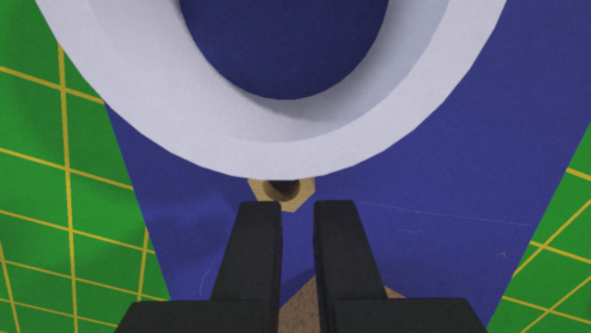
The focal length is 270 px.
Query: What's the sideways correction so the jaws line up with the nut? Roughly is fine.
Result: The arm's lateral step to align the jaws with the nut is 6 millimetres left.
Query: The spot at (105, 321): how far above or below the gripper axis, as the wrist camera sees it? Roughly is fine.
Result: In the gripper's frame, the spot at (105, 321) sits relative to its pointing line, up or down, at 124 millimetres down.
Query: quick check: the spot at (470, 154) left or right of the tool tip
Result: Horizontally, the spot at (470, 154) is offset from the gripper to the right.
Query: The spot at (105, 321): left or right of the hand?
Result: With respect to the fingers, the spot at (105, 321) is located on the left.
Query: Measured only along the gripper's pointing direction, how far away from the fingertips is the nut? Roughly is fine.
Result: Projected onto the approach axis, the distance from the fingertips to the nut comes to 35 millimetres.
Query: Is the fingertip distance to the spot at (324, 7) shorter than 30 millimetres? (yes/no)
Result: no
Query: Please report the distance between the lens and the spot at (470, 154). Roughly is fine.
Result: The spot at (470, 154) has a depth from the camera of 120 millimetres.
